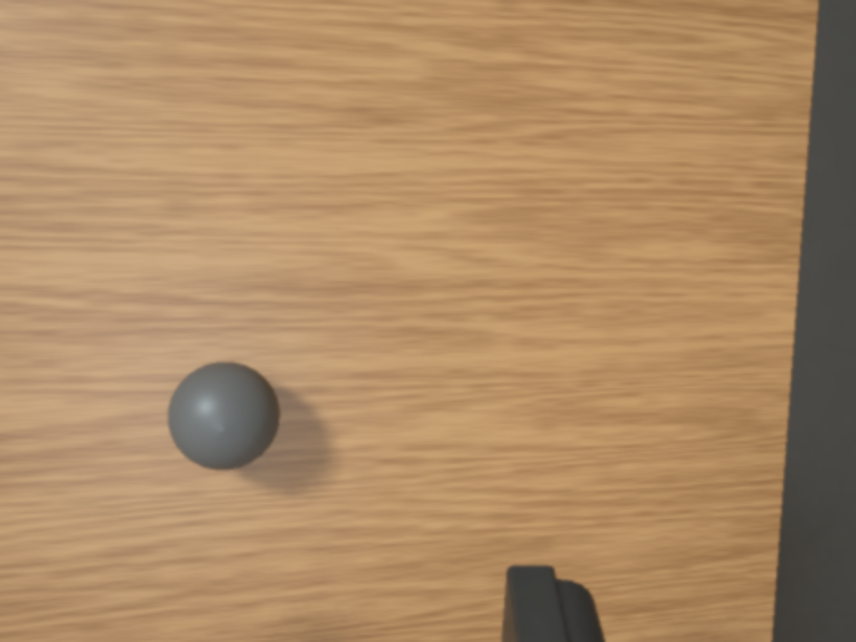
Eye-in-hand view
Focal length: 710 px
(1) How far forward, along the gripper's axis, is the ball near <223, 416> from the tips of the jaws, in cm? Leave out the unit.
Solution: 7.0
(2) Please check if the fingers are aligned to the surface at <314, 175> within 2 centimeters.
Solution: No.
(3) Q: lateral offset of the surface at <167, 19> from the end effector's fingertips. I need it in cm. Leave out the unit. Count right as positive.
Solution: -3.5
